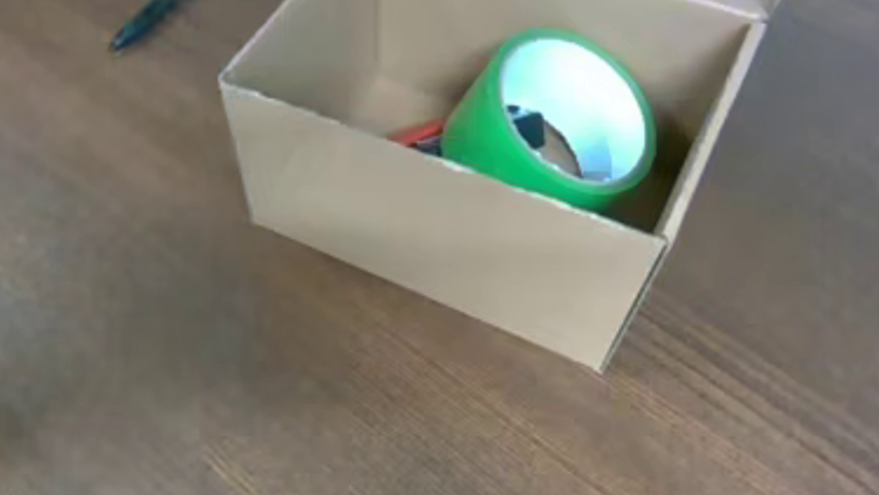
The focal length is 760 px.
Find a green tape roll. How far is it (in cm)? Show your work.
Position in the image: (554, 76)
Edge pixels: (476, 82), (652, 153)
Apparent size = √((652 − 476)² + (153 − 82)²) = 190 px
Physical size ≈ 8.7 cm
Distance from the camera = focal length × physical size / apparent size = 760 × 8.7 / 190 = 34.8 cm
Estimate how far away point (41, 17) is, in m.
0.50
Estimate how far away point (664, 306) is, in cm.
36.8
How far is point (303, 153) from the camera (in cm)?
34.8
